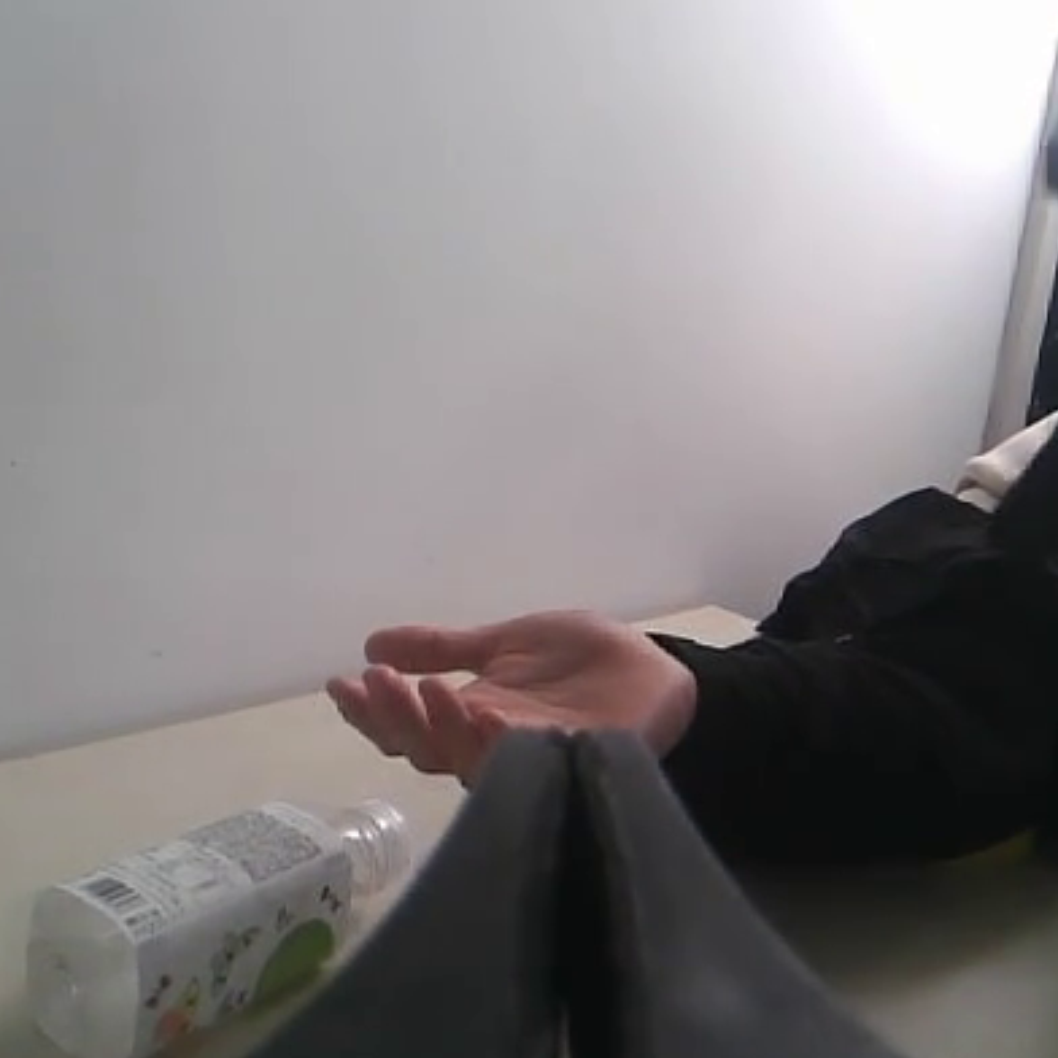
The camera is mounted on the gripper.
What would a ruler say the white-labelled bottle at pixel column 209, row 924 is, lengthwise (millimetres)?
171 mm
